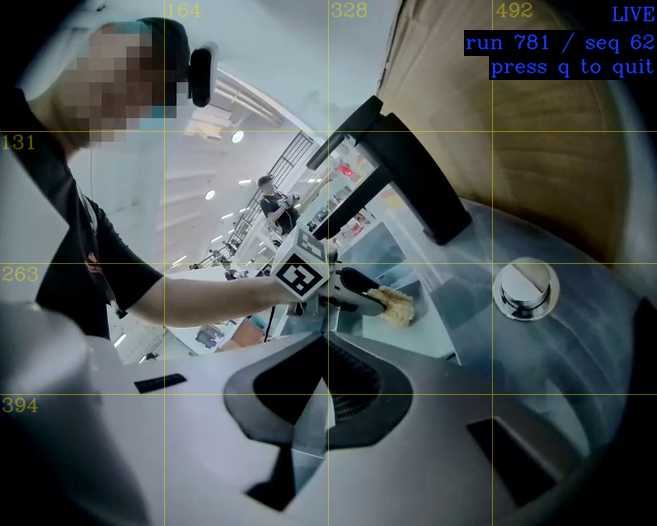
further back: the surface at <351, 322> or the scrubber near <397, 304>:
surface at <351, 322>
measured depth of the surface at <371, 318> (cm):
32.2
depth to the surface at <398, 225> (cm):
28.6
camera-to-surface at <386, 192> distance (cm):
29.4
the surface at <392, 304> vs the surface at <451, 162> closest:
surface at <451, 162>
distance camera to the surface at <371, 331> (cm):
29.9
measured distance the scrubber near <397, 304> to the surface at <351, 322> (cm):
12.7
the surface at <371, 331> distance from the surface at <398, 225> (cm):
22.4
